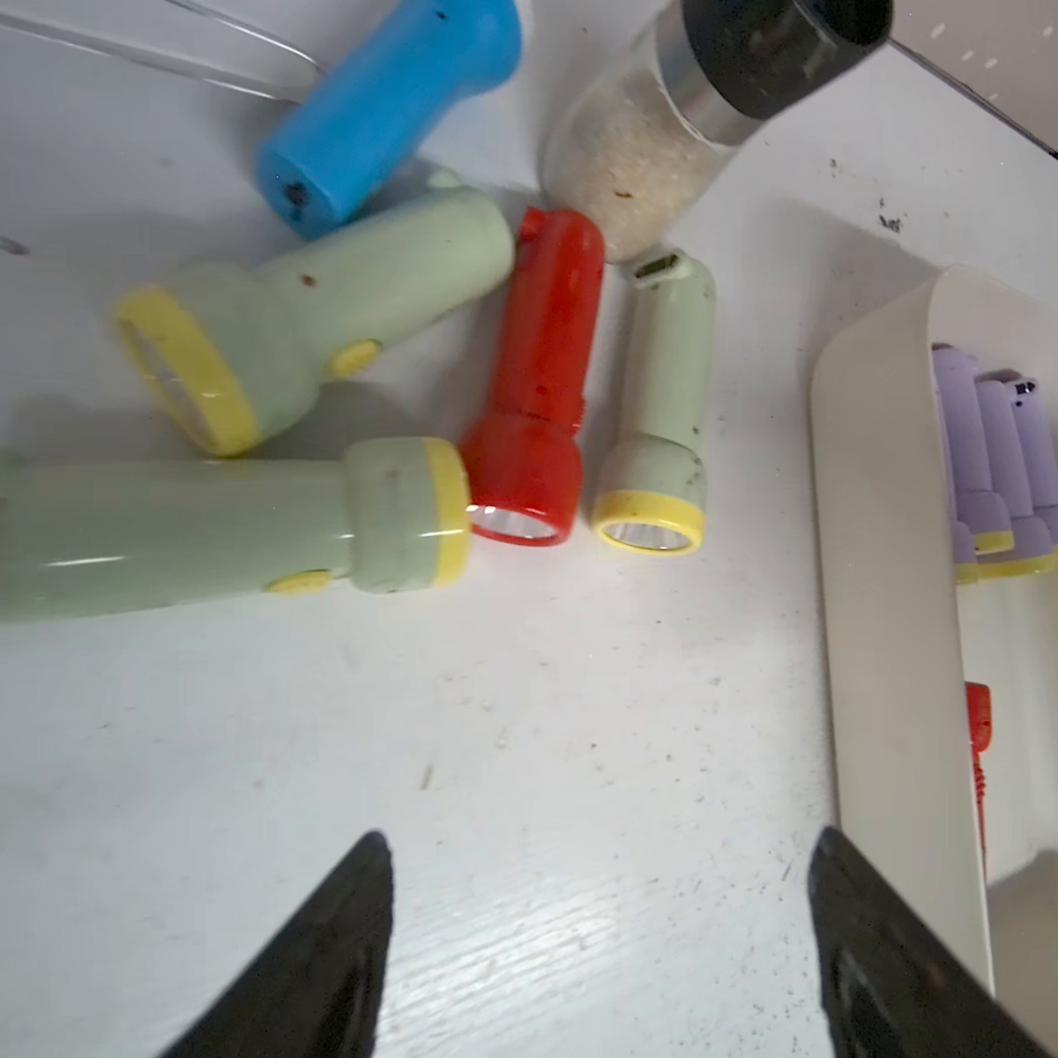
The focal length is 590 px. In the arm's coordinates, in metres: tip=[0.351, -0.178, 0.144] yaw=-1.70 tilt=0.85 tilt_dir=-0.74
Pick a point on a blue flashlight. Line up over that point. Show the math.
Blue flashlight: at (388, 100)
Going straight down, the gripper lands at: (390, 742)
Gap right in the image ≈ -0.023 m
Gap up in the image ≈ 0.192 m
Image right, in the arm's axes = (cos(yaw), sin(yaw)) = (cos(-1.70), sin(-1.70)) = (-0.129, -0.992)
Image up, in the arm's axes = (-sin(yaw), cos(yaw)) = (0.992, -0.129)
Move = gap right × image right + gap up × image up = -0.023 × (-0.129, -0.992) + 0.192 × (0.992, -0.129) = (0.193, -0.002) m
Goal = tip + move = (0.351, -0.178) + (0.193, -0.002) = (0.544, -0.180) m
Length of the move = √(0.193² + (-0.002)²) = 0.193 m
Lined up before the move (within 0.02 m)? 0.193 ≥ 0.02, so no
